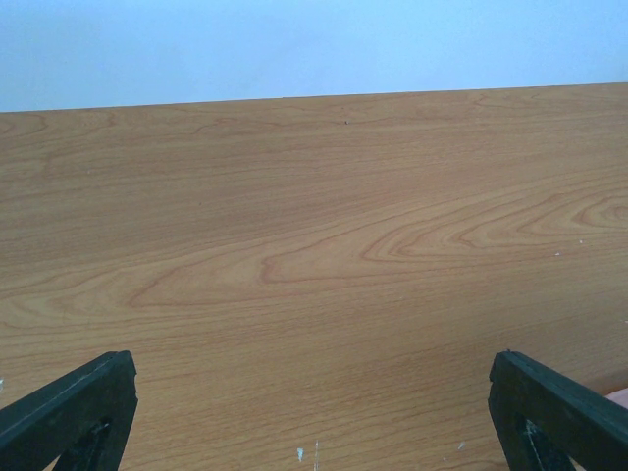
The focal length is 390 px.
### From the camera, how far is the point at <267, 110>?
~41.2 centimetres

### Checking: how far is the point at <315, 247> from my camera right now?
~34.6 centimetres

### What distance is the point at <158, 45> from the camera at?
~34.8 centimetres

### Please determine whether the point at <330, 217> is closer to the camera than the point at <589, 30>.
yes

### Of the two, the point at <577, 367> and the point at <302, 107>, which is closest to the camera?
the point at <577, 367>

